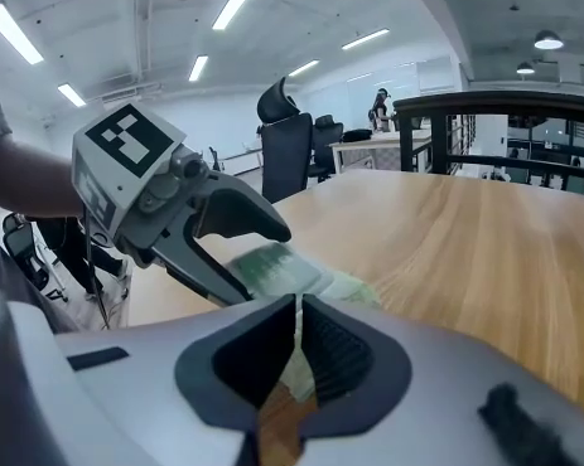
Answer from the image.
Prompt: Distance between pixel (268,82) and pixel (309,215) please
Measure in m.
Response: 6.933 metres

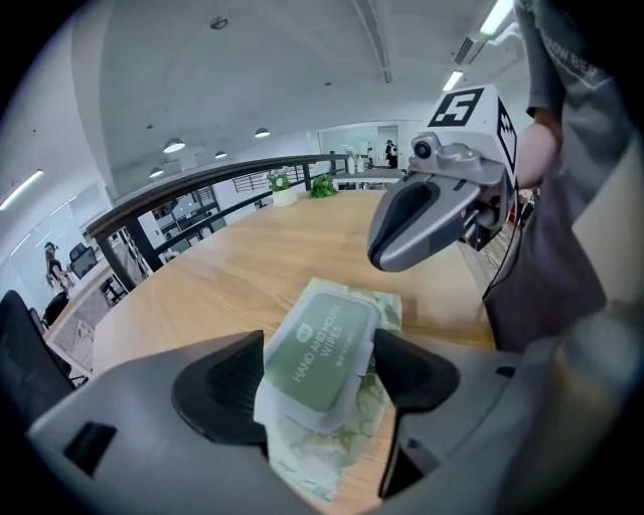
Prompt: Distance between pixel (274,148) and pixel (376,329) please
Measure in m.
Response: 6.280 metres

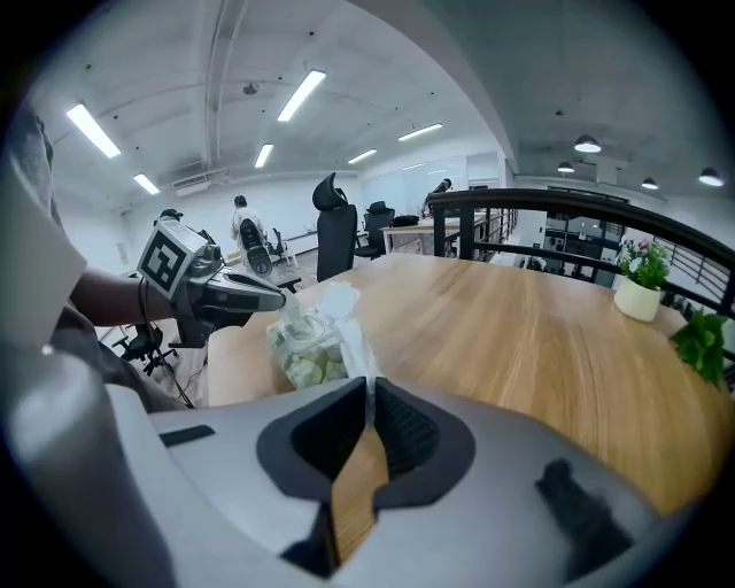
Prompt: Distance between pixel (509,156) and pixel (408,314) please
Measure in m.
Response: 5.288 metres

